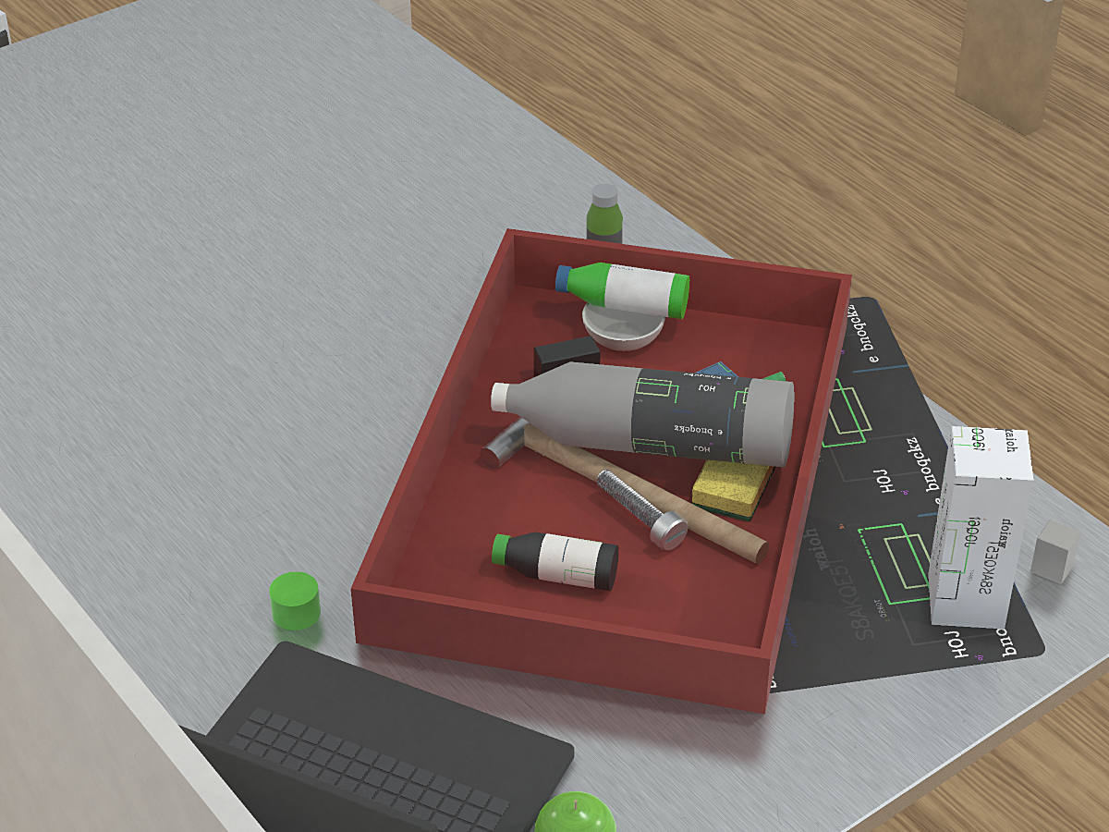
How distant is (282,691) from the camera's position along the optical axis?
6.441ft

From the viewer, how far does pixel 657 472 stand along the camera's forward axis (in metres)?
2.206

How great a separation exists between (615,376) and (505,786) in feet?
1.557

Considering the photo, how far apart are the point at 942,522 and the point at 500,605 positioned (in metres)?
0.436

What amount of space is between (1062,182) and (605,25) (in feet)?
3.661

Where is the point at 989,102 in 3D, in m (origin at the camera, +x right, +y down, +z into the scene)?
(0.921, -0.664, 4.428)

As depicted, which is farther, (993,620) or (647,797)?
(993,620)

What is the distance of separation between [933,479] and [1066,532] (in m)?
0.178

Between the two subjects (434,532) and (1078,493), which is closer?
(434,532)

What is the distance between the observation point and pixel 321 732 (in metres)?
1.923

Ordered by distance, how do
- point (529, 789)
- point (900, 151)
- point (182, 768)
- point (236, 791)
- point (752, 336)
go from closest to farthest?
point (182, 768), point (236, 791), point (529, 789), point (752, 336), point (900, 151)

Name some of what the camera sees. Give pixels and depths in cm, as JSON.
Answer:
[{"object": "block", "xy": [1055, 552], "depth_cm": 206.1}, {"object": "box", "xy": [980, 526], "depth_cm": 195.0}]

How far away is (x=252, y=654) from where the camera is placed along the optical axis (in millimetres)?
2015

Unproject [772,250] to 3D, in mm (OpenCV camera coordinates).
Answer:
(425, -324, 4083)

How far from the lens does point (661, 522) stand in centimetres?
209.1

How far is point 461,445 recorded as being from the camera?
7.351ft

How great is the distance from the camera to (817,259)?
4060 mm

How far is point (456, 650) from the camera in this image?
6.555 ft
